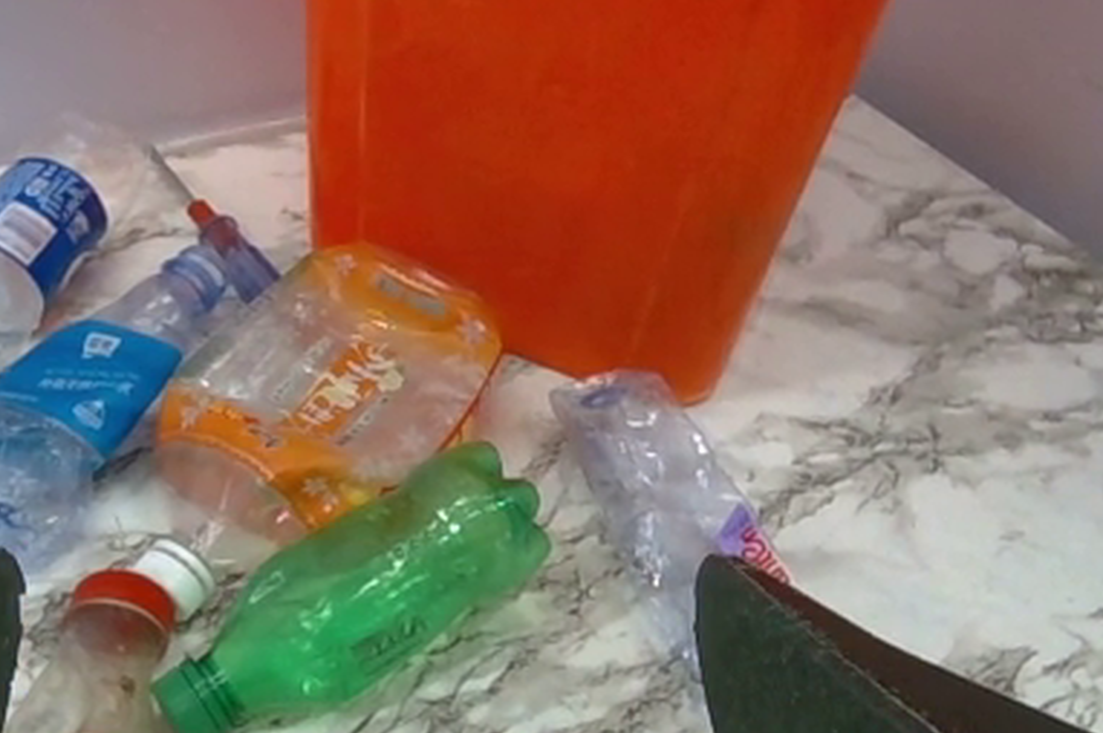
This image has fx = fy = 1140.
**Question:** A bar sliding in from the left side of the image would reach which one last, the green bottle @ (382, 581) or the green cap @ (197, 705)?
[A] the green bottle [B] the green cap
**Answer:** A

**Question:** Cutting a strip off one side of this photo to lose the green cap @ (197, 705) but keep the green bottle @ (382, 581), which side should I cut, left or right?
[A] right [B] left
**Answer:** B

